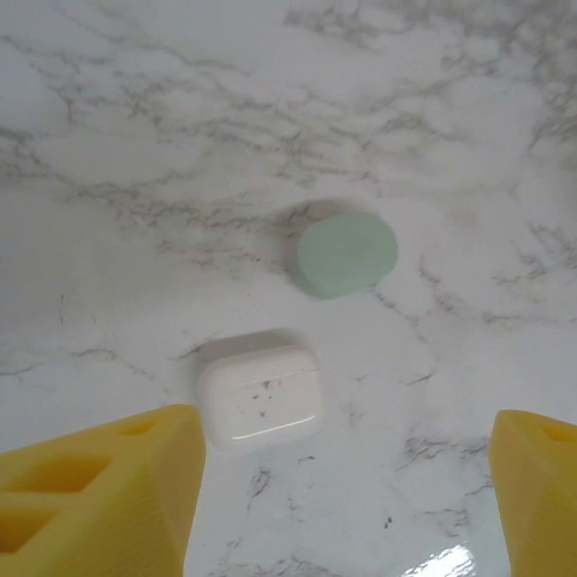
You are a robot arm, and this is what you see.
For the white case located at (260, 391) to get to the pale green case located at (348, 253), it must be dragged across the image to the right.
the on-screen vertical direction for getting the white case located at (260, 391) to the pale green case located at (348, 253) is up
